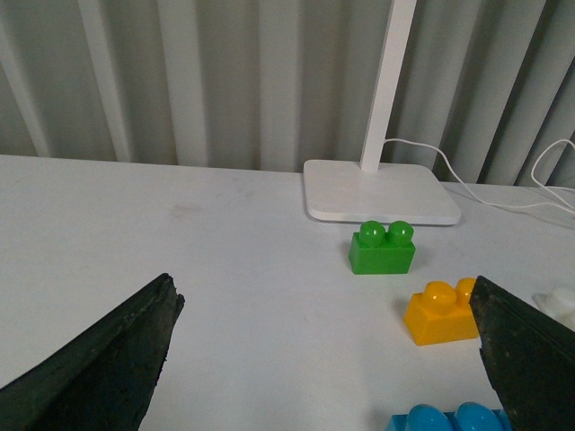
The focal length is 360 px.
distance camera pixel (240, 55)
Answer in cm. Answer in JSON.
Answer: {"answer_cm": 58.5}
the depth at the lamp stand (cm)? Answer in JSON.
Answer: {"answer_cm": 54.0}
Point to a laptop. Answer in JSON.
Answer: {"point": null}
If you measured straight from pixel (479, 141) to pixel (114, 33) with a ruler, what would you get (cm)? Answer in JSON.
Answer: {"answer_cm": 61.9}
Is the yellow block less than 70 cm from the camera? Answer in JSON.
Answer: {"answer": true}
